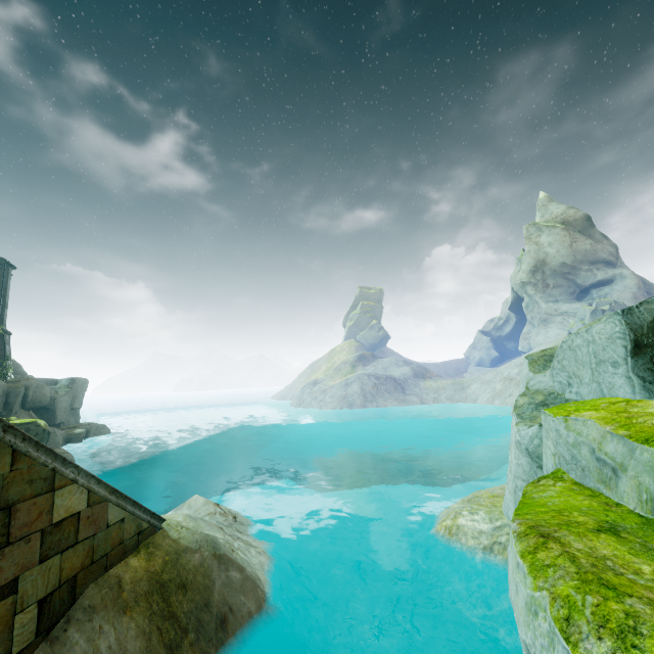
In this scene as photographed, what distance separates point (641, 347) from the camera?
5.17 meters

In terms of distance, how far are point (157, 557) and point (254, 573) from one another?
1.95m

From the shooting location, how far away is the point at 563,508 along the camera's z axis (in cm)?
343

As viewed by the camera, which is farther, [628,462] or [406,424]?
[406,424]

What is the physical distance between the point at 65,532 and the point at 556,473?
6.46m

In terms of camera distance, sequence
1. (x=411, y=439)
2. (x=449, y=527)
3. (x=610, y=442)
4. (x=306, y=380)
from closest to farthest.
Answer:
(x=610, y=442), (x=449, y=527), (x=411, y=439), (x=306, y=380)

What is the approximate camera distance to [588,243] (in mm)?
47969

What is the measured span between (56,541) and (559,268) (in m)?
59.7

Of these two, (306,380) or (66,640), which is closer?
(66,640)

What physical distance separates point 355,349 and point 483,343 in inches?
1031

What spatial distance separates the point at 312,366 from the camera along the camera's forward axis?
248 ft

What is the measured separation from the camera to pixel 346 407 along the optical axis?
4197cm

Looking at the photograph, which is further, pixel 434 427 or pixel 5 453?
pixel 434 427

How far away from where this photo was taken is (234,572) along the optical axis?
5.77 metres

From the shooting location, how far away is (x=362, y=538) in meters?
8.71

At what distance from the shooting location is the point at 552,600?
215cm

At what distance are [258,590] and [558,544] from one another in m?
5.44

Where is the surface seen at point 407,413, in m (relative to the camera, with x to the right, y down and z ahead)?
(9.63, 10.36, 39.25)

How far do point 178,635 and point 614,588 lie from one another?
5.34 m

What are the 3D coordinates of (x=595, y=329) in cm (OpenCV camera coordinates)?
(466, 4, 568)

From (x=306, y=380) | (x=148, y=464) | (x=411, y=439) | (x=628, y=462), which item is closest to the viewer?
(x=628, y=462)

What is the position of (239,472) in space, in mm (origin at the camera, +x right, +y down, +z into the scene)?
(-9752, 16254, 36500)

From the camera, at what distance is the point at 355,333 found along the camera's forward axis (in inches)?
2965
